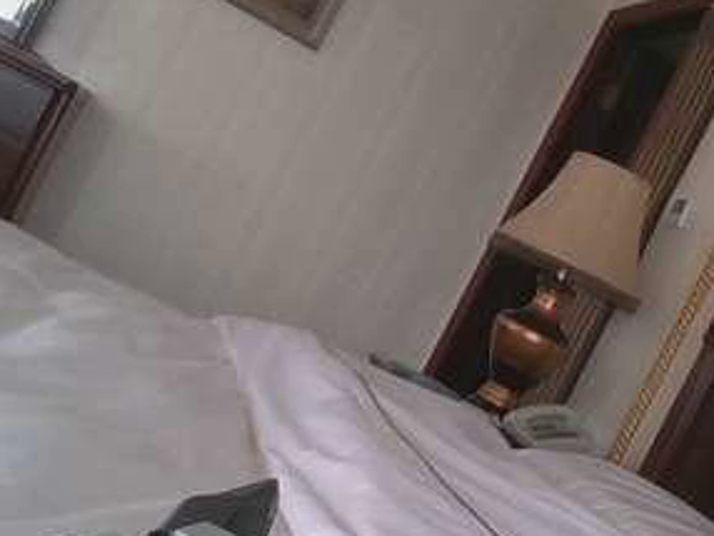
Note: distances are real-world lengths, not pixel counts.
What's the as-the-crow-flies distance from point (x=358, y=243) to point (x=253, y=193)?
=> 43.5 cm
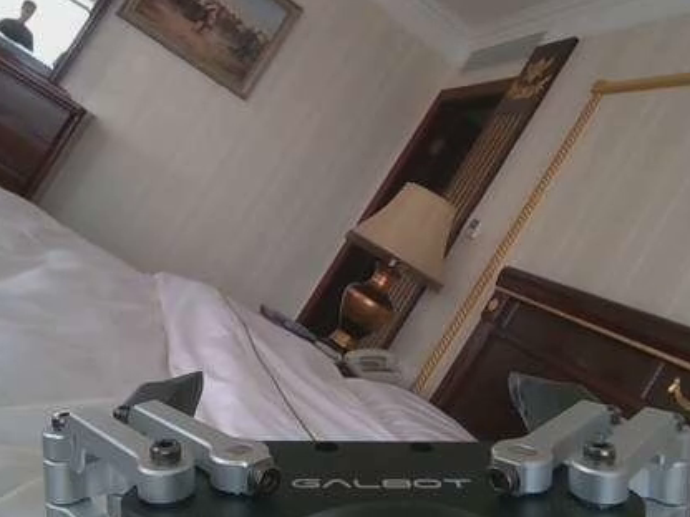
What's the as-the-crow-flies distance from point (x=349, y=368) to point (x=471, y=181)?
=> 114.3 cm
